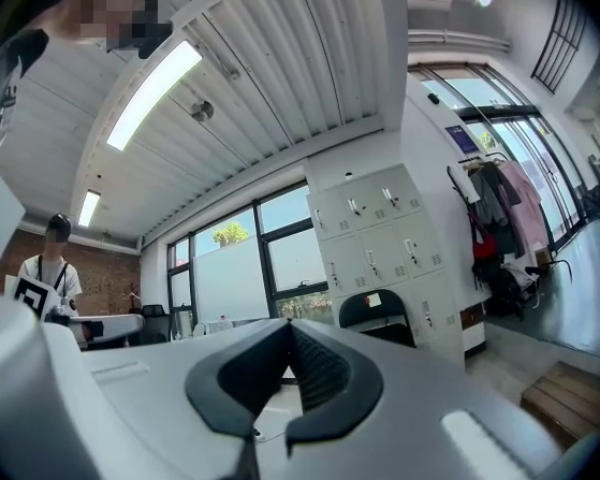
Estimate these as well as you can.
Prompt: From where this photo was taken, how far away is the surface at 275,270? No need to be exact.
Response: 2.2 metres.

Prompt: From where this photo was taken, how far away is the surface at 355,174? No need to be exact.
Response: 1.8 metres.

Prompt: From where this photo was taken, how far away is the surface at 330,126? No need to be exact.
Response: 1.8 metres.

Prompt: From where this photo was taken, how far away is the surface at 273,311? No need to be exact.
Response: 2.0 metres.

